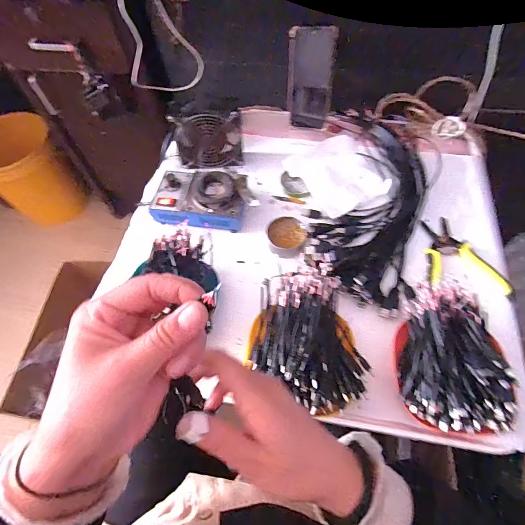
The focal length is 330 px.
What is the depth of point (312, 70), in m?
0.61
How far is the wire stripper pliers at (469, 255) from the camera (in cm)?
51.5
